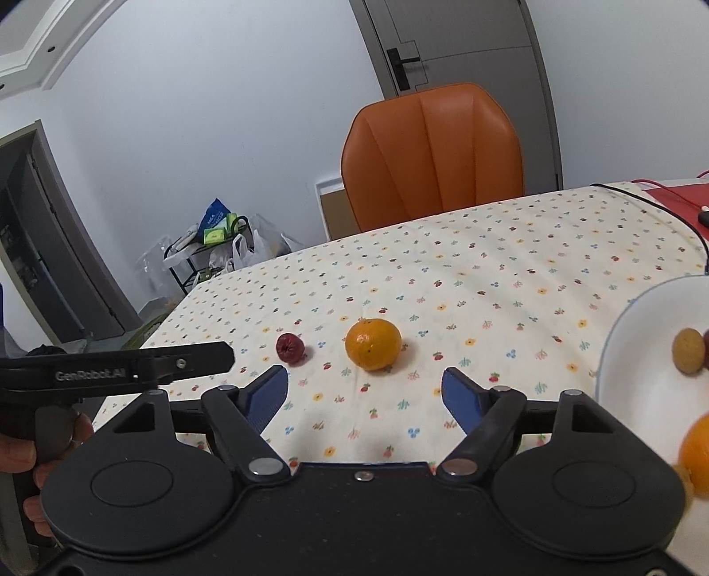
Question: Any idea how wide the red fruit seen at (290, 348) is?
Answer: about 2.4 cm

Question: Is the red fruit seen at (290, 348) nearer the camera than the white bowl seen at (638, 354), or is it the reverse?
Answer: the white bowl

